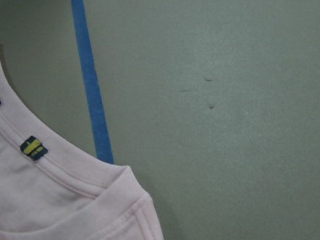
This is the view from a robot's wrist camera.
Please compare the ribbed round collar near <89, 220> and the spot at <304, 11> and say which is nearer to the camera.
the ribbed round collar near <89, 220>

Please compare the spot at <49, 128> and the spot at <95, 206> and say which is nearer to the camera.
the spot at <95, 206>

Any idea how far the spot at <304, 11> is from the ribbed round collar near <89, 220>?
approximately 211 millimeters

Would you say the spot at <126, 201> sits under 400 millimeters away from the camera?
yes

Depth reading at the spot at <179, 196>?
approximately 194 millimeters

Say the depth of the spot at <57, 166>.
approximately 206 millimeters

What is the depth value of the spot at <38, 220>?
approximately 190 millimeters

